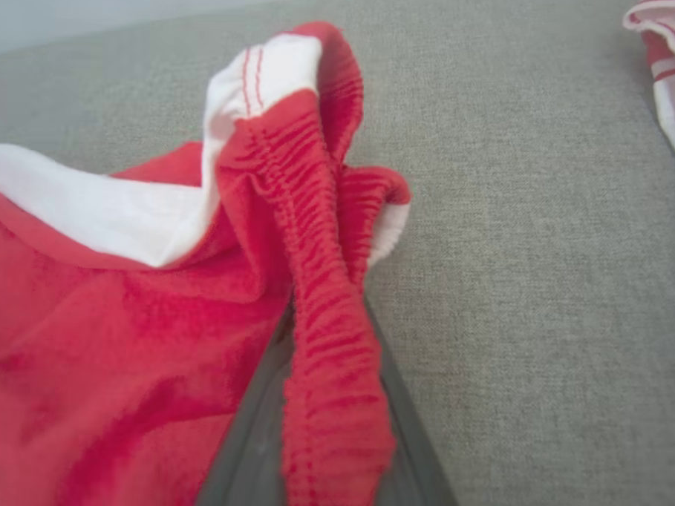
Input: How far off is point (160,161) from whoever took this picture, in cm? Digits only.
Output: 17.3
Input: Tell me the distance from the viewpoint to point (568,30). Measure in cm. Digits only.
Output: 19.4
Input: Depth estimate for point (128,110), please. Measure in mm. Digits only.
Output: 217
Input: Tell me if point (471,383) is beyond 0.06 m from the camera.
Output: Yes
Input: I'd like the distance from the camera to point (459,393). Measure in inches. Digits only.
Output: 4.4
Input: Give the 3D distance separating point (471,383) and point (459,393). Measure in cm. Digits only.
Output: 0.5
